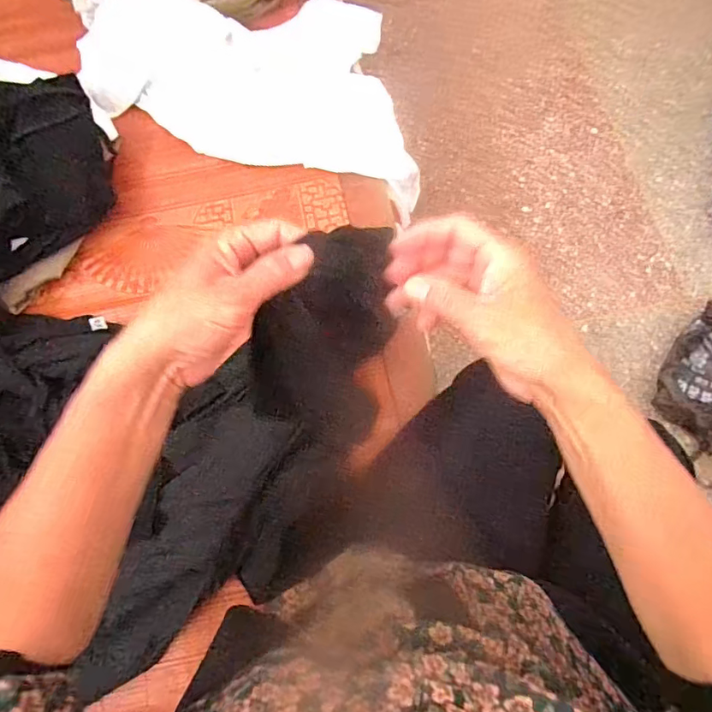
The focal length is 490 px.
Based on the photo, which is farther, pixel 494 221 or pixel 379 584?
pixel 494 221

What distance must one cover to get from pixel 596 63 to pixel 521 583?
3.955 feet

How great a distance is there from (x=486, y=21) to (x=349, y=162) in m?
0.847

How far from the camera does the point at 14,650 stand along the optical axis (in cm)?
24.4

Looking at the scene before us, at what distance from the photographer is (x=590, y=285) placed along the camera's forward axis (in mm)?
1025

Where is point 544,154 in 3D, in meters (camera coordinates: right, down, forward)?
(0.413, -0.443, 1.103)

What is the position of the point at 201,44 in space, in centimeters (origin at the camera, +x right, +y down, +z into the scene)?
(-19.9, -39.8, 62.7)

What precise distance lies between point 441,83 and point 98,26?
2.585ft

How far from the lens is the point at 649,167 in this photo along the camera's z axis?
1076 mm

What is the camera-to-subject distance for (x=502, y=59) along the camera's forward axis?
1163mm

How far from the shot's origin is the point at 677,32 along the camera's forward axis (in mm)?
1145

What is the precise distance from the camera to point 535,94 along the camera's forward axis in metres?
1.138

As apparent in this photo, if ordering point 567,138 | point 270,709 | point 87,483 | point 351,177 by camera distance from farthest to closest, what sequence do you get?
point 567,138, point 351,177, point 87,483, point 270,709

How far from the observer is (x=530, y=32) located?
3.841 ft

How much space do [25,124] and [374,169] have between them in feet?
1.372

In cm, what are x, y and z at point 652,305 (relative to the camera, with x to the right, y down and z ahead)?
(58.6, -10.0, 99.8)

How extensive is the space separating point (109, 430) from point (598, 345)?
946 millimetres

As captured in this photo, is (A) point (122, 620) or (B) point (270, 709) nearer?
(B) point (270, 709)

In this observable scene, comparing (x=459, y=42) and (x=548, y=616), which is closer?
(x=548, y=616)

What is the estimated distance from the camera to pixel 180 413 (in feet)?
1.764

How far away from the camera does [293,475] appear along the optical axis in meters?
0.500

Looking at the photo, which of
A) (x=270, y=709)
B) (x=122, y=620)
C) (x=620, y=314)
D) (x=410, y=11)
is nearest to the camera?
(x=270, y=709)

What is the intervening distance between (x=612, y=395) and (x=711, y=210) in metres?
1.009
